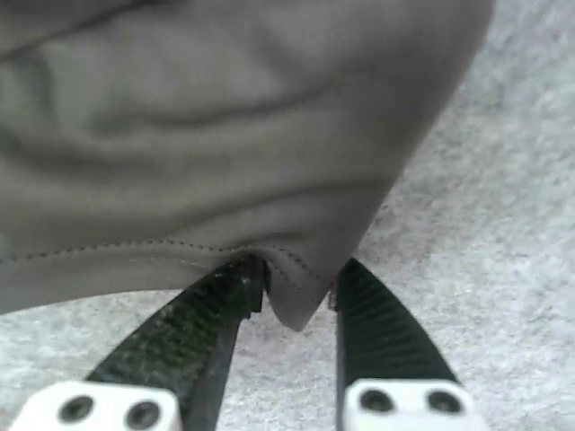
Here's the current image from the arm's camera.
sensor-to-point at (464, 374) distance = 17.2 cm
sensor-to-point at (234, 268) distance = 12.3 cm
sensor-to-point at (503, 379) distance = 17.6 cm
